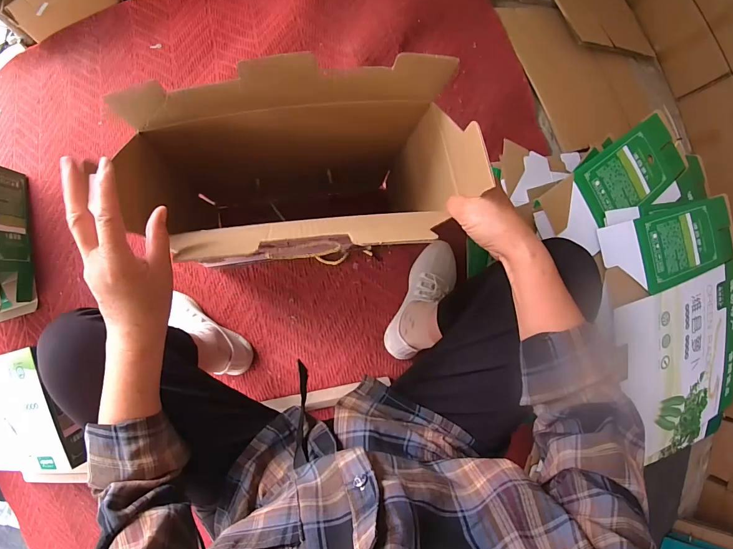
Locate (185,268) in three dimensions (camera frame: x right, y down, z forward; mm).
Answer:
(-357, -13, 701)

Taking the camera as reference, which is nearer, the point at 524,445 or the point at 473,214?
the point at 473,214

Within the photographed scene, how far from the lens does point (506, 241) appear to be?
34.8 cm

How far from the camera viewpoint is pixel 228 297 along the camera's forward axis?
720mm

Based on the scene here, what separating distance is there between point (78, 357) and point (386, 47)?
82.3 centimetres

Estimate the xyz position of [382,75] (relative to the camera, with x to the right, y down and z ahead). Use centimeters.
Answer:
(2.3, -20.0, 34.9)

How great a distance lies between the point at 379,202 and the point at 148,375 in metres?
0.602

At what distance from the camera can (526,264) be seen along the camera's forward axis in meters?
0.339

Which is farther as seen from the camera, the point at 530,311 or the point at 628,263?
the point at 628,263

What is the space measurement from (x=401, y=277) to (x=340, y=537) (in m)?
0.581

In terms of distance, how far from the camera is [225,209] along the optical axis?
721mm

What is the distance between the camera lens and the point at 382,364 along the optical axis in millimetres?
756

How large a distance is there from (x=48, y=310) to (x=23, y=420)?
0.871 ft

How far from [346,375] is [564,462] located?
53.4cm

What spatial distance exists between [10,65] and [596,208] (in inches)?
57.55

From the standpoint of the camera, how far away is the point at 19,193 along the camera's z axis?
60.3cm

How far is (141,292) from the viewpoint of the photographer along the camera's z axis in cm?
24.7

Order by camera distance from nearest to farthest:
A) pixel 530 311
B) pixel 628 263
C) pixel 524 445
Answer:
pixel 530 311, pixel 524 445, pixel 628 263

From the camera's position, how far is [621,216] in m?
0.571

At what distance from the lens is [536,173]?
28.54 inches

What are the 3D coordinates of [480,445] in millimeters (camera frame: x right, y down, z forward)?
(146, 202, 418)

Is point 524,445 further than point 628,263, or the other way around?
point 628,263

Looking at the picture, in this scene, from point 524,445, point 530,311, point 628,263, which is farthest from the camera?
point 628,263
